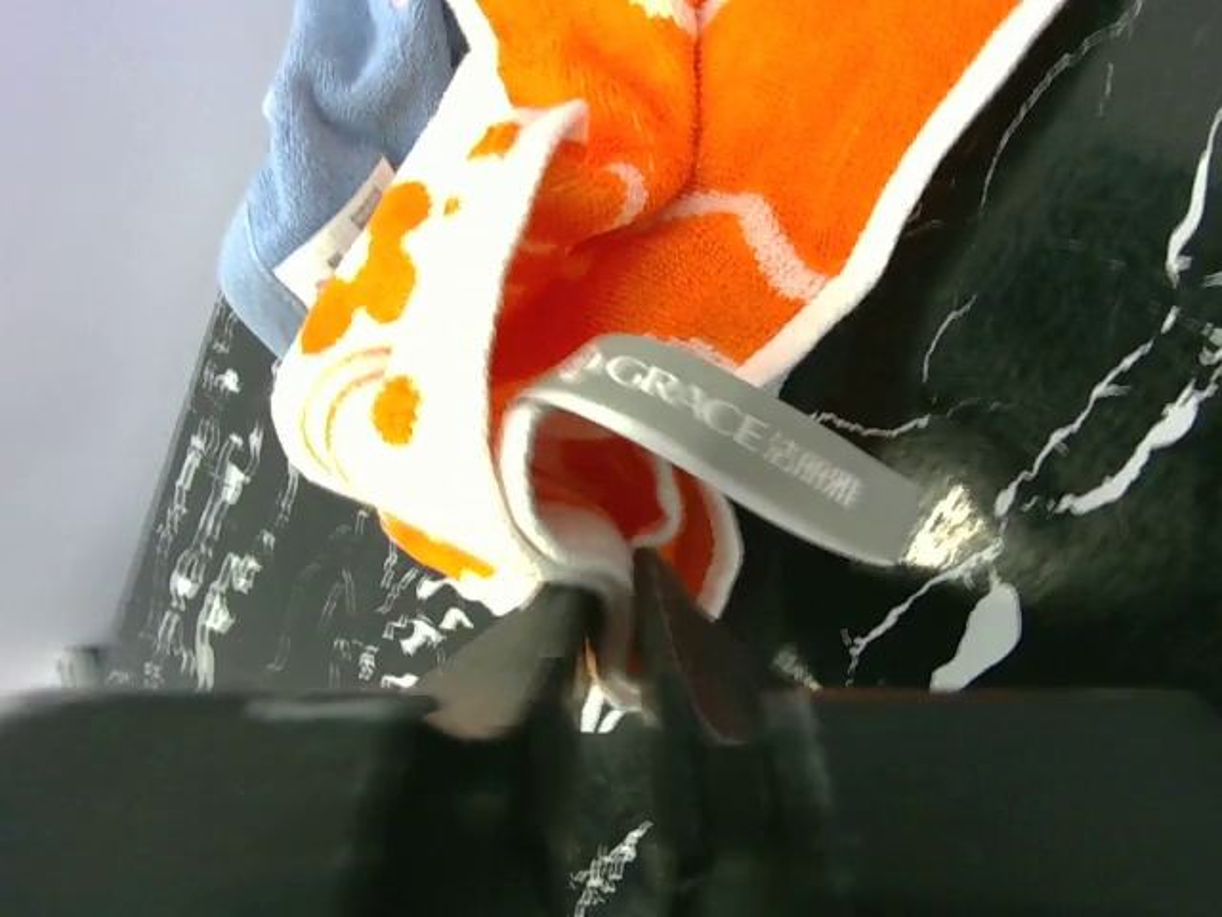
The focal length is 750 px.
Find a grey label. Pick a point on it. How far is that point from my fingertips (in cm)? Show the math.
Where the fingertips would meet: at (609, 564), depth ≈ 14.9 cm
Grey label: at (799, 476), depth ≈ 10.8 cm
Ahead = object depth - fingertip depth = 10.8 - 14.9 = -4.1 cm
Right of the fingertips ≈ 2.8 cm
Down from the fingertips ≈ -1.8 cm
Total distance = sqrt(ahead^2 + right^2 + down^2) = sqrt((-4.1)^2 + 2.8^2 + (-1.8)^2) = 5.3 cm
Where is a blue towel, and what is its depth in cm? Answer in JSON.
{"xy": [363, 77], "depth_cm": 21.4}
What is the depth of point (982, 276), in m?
0.136
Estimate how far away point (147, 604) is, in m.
0.404
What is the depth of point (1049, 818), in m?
0.031
